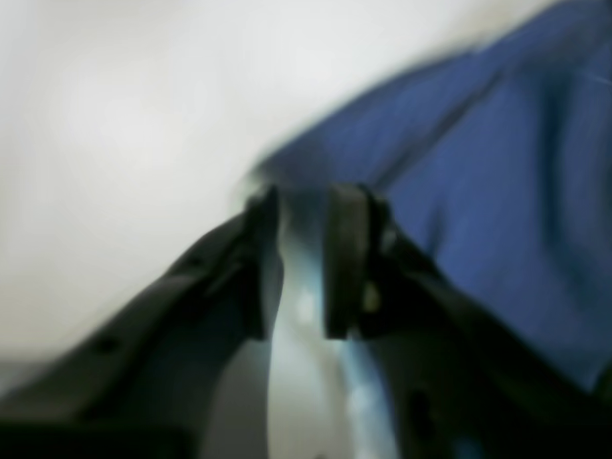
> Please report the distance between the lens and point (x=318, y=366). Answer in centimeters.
The z-distance from the camera to point (x=318, y=366) is 16.7 centimeters.
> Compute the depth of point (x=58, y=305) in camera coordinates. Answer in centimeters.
From the viewpoint of this photo, point (x=58, y=305) is 12.2 centimeters away.
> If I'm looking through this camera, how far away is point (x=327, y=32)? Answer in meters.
The depth of point (x=327, y=32) is 0.186 meters.
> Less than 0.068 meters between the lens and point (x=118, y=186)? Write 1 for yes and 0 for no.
0
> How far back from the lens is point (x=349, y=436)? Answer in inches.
In camera coordinates, point (x=349, y=436) has a depth of 6.8 inches.
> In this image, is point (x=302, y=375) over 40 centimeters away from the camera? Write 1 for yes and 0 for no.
0
